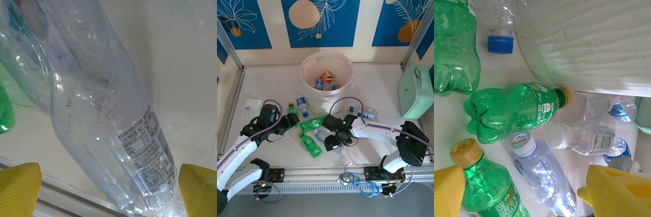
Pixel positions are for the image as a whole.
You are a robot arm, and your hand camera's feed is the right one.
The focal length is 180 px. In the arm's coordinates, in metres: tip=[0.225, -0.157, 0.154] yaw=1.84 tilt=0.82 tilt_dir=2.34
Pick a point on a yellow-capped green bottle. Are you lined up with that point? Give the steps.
Yellow-capped green bottle: pixel (486, 190)
Spot straight below the gripper: (439, 133)
Offset right in the image ≈ 0.028 m
Offset up in the image ≈ -0.057 m
Image right, in the arm's axes = (cos(yaw), sin(yaw)) = (cos(1.84), sin(1.84)) = (-0.266, 0.964)
Image up, in the arm's axes = (-sin(yaw), cos(yaw)) = (-0.964, -0.266)
Move = offset right × image right + offset up × image up = 0.028 × (-0.266, 0.964) + (-0.057) × (-0.964, -0.266) = (0.047, 0.042) m
Goal = tip + move = (0.225, -0.157) + (0.047, 0.042) = (0.272, -0.115) m
Length of the move = √(0.047² + 0.042²) = 0.063 m
Lined up (within 0.02 m)? 0.063 ≥ 0.02, so no
